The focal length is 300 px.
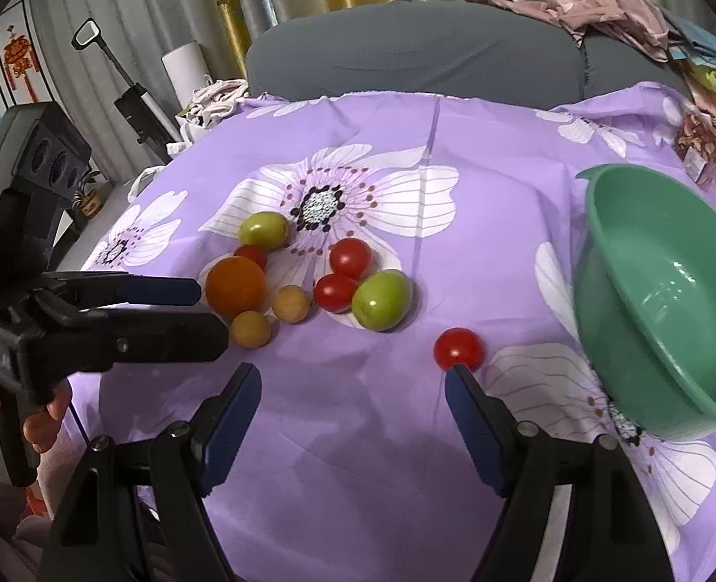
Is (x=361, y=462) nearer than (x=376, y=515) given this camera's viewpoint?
No

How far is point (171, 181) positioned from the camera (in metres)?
0.411

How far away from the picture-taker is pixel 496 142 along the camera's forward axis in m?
0.314

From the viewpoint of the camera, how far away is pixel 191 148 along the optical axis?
494 mm

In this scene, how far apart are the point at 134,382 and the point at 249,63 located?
0.766 m

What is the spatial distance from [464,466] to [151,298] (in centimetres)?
20.4

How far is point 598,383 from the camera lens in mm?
118

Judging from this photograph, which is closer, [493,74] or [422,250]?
[422,250]

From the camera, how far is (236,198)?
276 mm

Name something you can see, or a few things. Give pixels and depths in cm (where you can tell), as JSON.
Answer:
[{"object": "bowl", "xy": [659, 302]}, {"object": "grey sofa", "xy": [428, 53], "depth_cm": 43.5}, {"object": "lone tomato", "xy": [459, 348], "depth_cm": 15.2}]

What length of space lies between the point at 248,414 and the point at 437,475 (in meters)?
0.093

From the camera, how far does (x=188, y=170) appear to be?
0.420 m

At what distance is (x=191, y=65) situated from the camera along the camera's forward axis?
2.595ft

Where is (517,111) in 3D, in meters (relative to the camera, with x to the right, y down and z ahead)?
(0.261, -0.294, 0.379)

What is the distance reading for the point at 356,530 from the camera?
3.98 inches

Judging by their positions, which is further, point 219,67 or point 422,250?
point 219,67

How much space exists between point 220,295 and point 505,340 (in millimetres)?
184

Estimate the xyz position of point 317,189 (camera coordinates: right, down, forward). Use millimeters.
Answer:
(-38, -95, 270)
